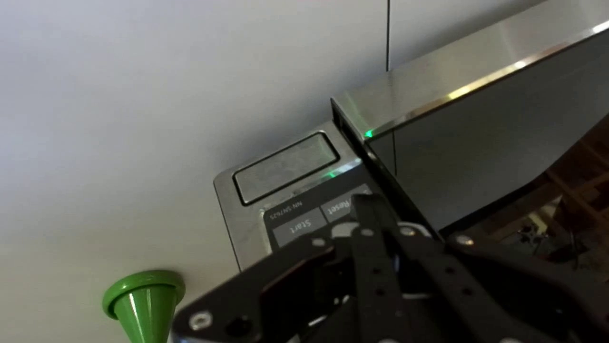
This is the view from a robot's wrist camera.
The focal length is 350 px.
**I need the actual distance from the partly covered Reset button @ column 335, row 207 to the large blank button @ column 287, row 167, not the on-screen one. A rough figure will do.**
4 centimeters

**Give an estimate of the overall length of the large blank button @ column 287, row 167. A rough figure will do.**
6 centimeters

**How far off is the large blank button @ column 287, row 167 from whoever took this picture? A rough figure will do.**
21 centimeters

